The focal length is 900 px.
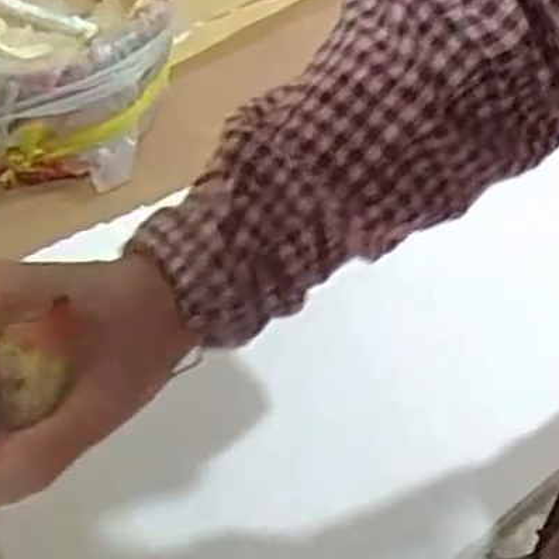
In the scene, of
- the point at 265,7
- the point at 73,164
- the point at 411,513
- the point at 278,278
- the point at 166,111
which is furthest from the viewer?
the point at 265,7

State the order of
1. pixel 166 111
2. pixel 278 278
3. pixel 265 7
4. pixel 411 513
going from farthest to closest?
pixel 265 7 → pixel 166 111 → pixel 411 513 → pixel 278 278

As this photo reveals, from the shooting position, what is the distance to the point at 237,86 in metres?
0.774

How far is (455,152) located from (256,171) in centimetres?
8.1

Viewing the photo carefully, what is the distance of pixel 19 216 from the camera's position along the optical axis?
62.6 centimetres

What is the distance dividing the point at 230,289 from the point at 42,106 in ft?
1.019

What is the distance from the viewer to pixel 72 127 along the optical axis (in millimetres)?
604

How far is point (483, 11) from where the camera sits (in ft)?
1.145

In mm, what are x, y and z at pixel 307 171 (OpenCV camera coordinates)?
(11, -41, 339)

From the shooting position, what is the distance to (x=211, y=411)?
1.532 ft

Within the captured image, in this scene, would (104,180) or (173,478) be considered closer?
(173,478)

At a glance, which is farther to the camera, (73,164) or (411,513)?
(73,164)

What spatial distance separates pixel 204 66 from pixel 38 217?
8.90 inches

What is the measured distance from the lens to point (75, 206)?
0.641 meters

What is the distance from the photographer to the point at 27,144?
1.949 feet

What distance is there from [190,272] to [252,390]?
0.170m

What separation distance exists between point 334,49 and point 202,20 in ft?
1.583

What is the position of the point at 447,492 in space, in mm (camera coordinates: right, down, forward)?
(84, 106, 459)

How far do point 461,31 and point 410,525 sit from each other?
0.240 m

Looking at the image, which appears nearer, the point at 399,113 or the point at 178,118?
the point at 399,113

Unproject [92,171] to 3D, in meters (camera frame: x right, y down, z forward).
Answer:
(-0.135, -0.078, 0.637)

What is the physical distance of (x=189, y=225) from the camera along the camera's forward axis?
1.083 feet

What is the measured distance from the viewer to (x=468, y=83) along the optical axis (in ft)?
1.179
